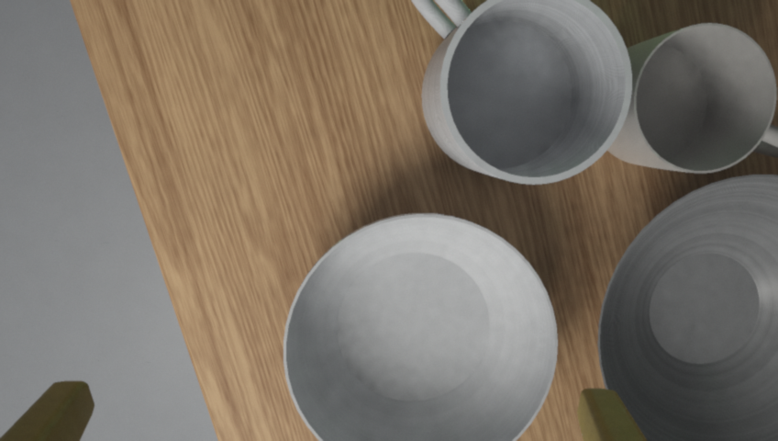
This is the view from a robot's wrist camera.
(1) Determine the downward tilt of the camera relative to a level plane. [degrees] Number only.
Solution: 82
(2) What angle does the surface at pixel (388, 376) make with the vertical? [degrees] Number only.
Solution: 90
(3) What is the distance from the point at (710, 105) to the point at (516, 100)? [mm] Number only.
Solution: 121
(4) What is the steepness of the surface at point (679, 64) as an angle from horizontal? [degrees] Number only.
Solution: 0
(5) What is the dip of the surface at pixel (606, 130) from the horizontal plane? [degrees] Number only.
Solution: 89
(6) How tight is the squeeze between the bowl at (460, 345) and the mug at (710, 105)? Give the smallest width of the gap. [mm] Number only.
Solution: 86
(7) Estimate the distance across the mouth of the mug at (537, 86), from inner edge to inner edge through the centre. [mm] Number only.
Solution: 89
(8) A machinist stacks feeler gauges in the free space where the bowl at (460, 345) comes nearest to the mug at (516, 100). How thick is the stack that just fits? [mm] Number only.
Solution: 27
